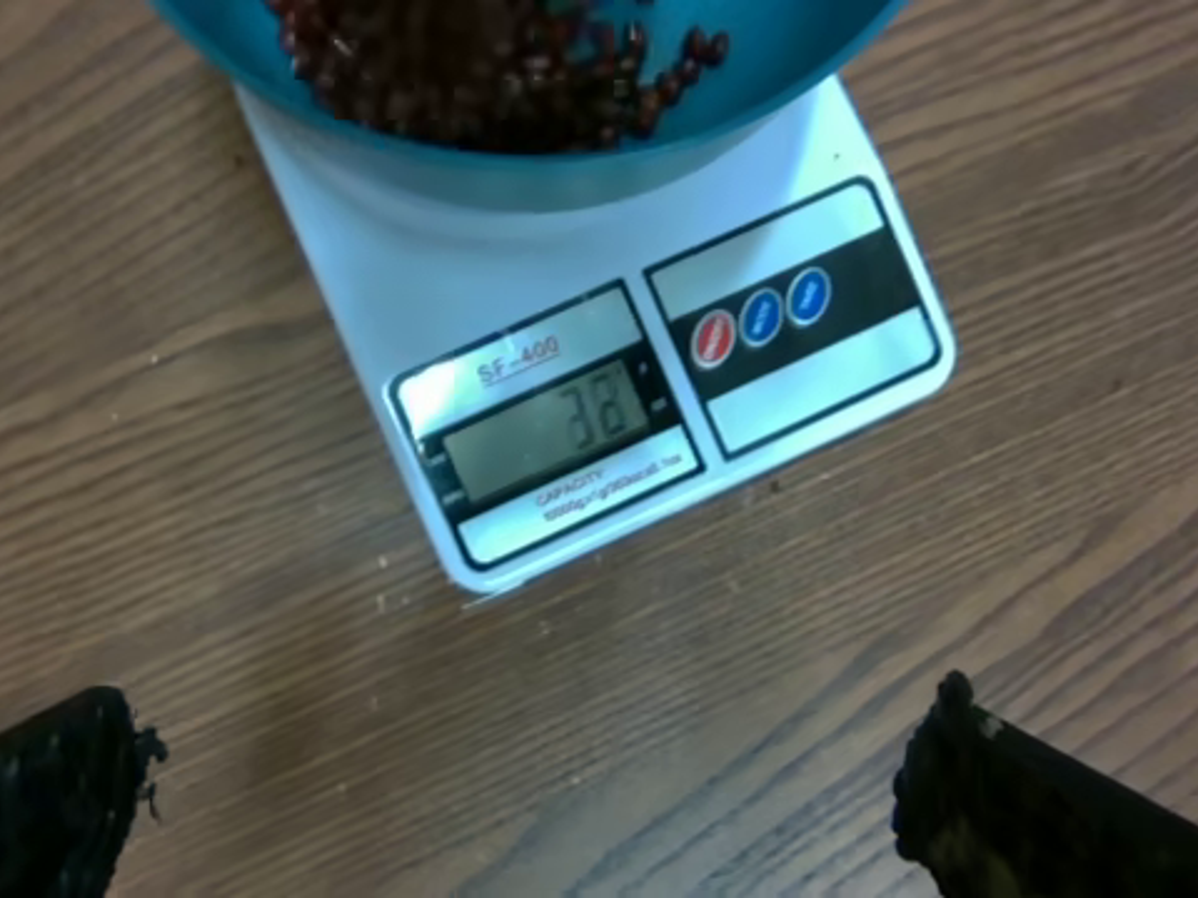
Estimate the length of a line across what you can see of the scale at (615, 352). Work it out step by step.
Physical size ~ 15.1 cm
Opposite edges: (347, 352), (863, 129)
Size in the image = sqrt((863 - 347)**2 + (352 - 129)**2) = 562 px
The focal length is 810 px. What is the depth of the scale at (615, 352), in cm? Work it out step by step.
Distance = focal length * physical size / size in the image = 810 * 15.1 / 562 = 21.8 cm
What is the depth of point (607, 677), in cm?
22.4
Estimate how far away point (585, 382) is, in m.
0.21
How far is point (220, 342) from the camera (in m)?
0.23
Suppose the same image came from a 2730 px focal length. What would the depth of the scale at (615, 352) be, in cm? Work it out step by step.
Distance = focal length * physical size / size in the image = 2730 * 15.1 / 562 = 73.4 cm
